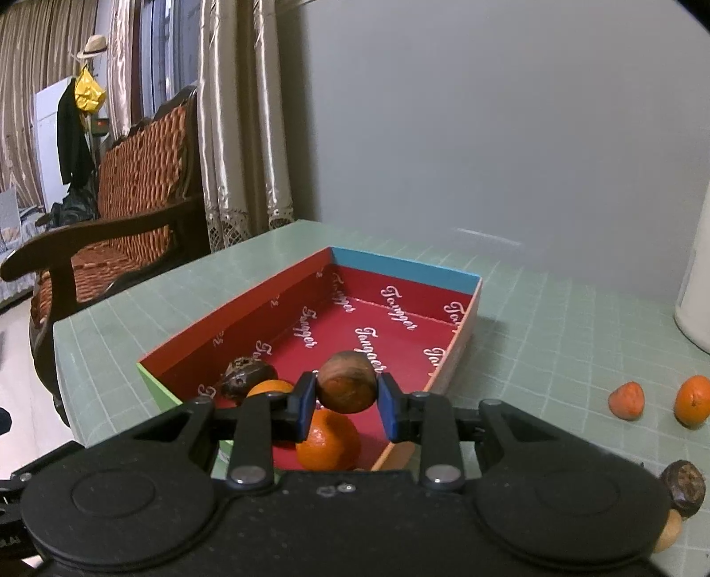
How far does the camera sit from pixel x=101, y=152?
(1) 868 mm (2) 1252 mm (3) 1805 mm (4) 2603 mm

(3)

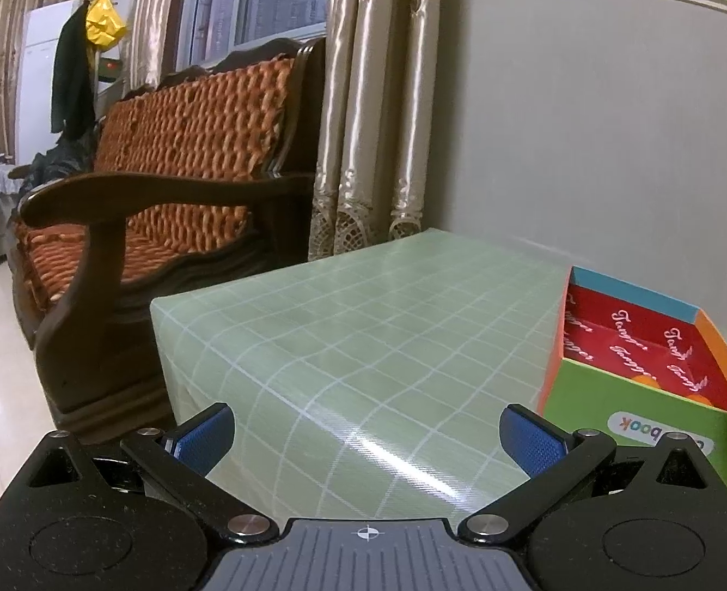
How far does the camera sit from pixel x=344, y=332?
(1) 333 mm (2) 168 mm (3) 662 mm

(1)

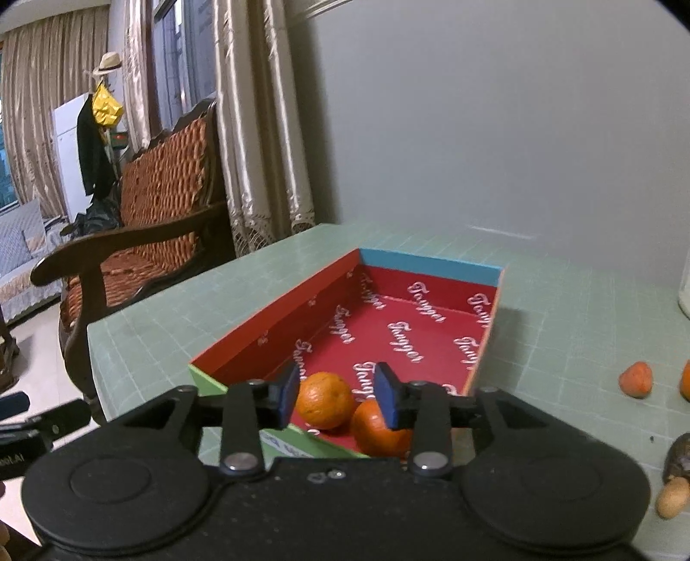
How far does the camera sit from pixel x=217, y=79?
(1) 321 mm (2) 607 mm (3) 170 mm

(2)

